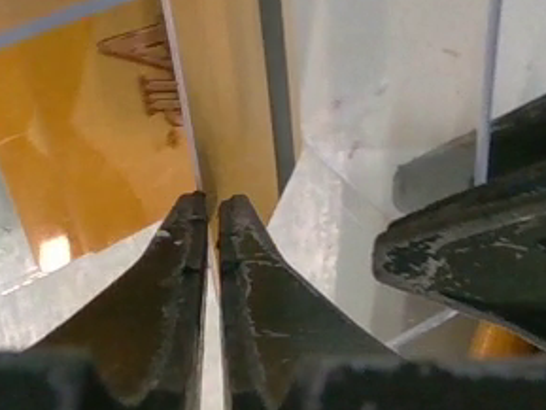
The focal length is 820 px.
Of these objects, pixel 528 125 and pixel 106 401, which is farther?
pixel 528 125

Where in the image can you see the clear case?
[401, 33]

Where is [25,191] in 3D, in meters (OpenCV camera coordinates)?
(-0.054, -0.003, 0.174)

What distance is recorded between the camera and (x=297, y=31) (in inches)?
5.84

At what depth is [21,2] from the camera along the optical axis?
14.3 cm

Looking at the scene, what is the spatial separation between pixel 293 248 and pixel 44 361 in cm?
20.0

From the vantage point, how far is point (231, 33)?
0.14 m

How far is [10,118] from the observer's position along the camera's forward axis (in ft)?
0.53

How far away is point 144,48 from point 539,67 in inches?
5.59

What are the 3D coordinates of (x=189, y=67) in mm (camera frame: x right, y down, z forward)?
(-15, -24, 141)

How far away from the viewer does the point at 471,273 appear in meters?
0.16

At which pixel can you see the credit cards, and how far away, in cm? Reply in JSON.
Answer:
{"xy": [68, 118], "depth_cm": 15.4}

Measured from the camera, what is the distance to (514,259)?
5.91 inches

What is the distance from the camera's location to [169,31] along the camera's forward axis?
138 millimetres

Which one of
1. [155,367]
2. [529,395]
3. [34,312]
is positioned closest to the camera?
[529,395]

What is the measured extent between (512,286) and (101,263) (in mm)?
97

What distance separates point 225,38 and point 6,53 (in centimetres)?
4.5

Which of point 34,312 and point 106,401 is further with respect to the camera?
point 34,312

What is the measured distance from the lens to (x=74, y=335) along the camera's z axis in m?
0.08
